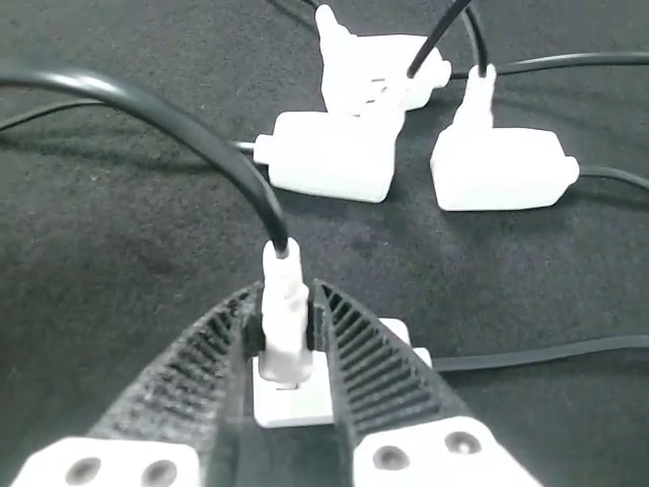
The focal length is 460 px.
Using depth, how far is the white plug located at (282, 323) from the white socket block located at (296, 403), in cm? 4.0cm
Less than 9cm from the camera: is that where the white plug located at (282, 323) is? no
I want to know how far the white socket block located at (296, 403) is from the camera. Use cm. 14.1cm
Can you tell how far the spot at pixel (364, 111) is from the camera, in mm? 210mm
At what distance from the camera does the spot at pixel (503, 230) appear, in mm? 186mm
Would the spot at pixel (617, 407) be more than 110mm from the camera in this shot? yes
